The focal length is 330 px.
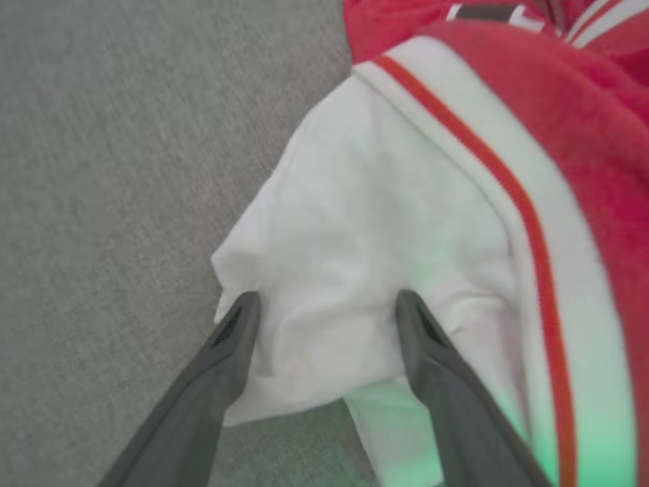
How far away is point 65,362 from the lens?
10.9cm

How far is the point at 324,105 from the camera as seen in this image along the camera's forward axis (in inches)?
3.80

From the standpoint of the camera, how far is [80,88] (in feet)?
0.388

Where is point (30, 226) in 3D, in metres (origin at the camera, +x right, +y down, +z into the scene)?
(-0.103, -0.006, 0.113)

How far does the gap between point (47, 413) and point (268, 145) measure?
117mm

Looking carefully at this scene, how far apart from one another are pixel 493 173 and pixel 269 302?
0.072m

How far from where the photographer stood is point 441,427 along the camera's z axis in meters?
0.071

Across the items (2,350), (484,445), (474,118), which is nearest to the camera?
(484,445)

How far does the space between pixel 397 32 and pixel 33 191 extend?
0.457 ft

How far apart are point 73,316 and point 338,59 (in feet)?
0.431

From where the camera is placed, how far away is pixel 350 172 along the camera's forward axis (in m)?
0.095

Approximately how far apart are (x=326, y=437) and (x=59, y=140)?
13.9 cm

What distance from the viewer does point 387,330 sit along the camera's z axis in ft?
0.324

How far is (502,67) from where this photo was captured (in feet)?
0.291

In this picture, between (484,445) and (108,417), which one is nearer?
(484,445)

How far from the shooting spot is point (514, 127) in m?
0.088

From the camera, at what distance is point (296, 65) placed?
0.125 meters

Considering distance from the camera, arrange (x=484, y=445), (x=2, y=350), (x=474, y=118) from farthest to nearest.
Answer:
(x=2, y=350) > (x=474, y=118) > (x=484, y=445)

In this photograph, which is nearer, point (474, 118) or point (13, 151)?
point (474, 118)

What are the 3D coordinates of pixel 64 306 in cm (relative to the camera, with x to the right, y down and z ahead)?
(-8.8, 2.1, 11.0)

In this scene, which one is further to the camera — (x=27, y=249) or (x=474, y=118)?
(x=27, y=249)

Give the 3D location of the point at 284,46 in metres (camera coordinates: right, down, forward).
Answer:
(-0.015, -0.075, 0.126)

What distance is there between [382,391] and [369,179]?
62 mm
